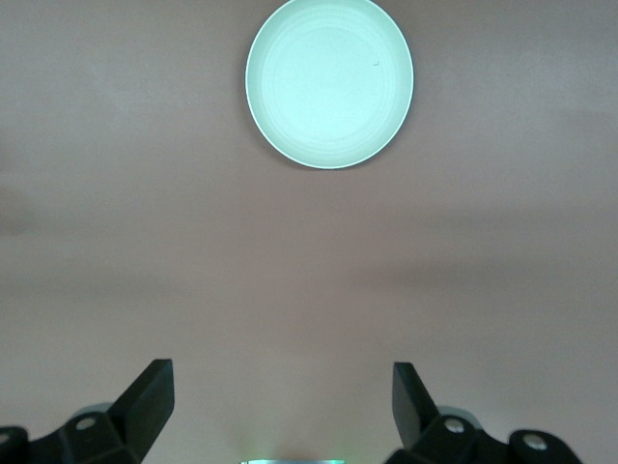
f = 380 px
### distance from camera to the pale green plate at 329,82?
Approx. 51.6 cm.

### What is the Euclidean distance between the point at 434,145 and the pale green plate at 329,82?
Approx. 17.4 cm.

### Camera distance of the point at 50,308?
Approx. 60.0 cm.

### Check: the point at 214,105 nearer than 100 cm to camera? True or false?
True.

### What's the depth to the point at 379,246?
Approx. 57.8 cm.

